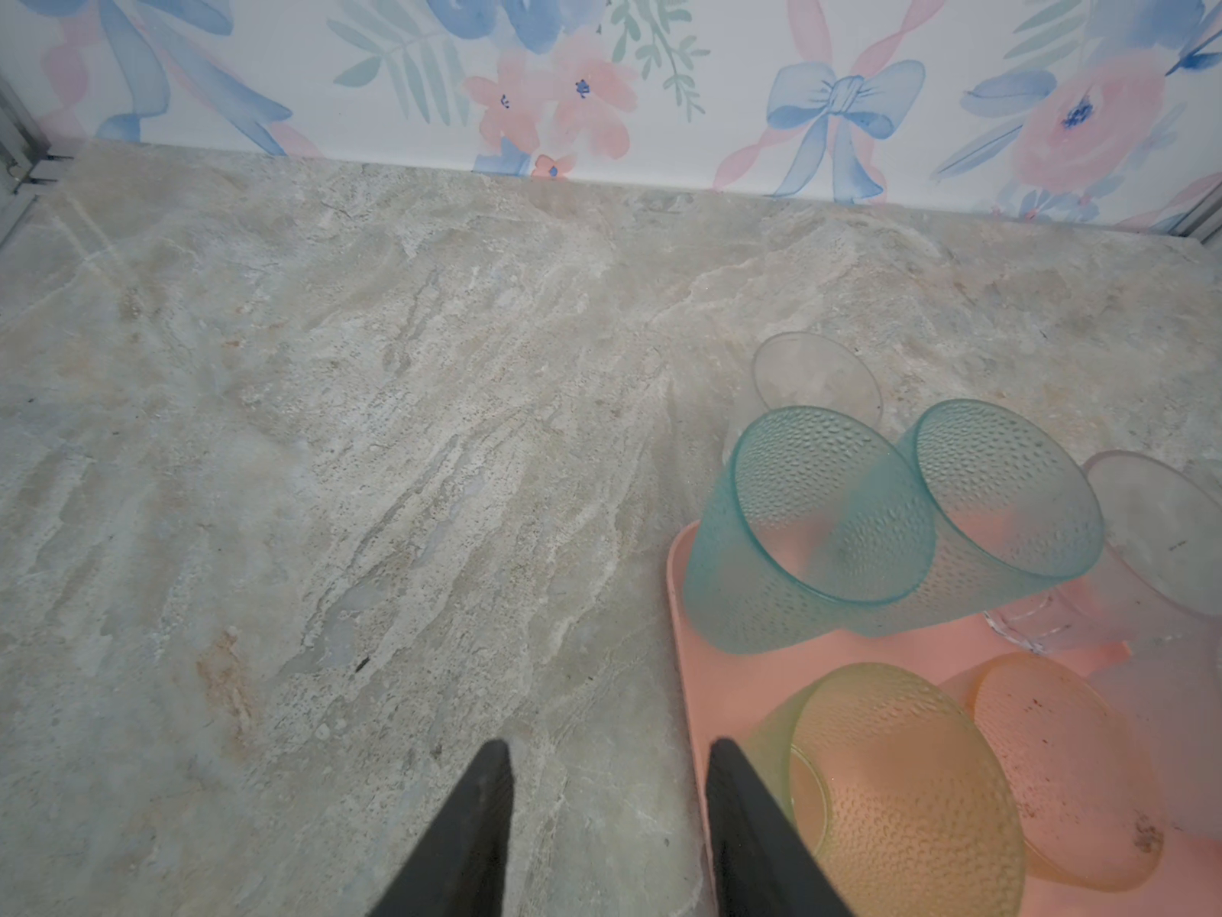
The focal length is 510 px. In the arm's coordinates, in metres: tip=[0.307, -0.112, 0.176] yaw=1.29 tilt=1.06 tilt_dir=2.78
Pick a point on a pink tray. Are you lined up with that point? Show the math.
Pink tray: at (1204, 880)
Where the gripper would land, going straight down: (559, 809)
Error right in the picture ≈ 0.321 m
Error up in the picture ≈ -0.029 m
Picture right, in the arm's axes = (cos(yaw), sin(yaw)) = (cos(1.29), sin(1.29)) = (0.277, 0.961)
Picture up, in the arm's axes = (-sin(yaw), cos(yaw)) = (-0.961, 0.277)
Move = error right × picture right + error up × picture up = 0.321 × (0.277, 0.961) + (-0.029) × (-0.961, 0.277) = (0.117, 0.300) m
Target = tip + move = (0.307, -0.112) + (0.117, 0.300) = (0.424, 0.188) m
Distance to move = √(0.117² + 0.300²) = 0.322 m
Lined up (within 0.02 m)? 0.322 ≥ 0.02, so no
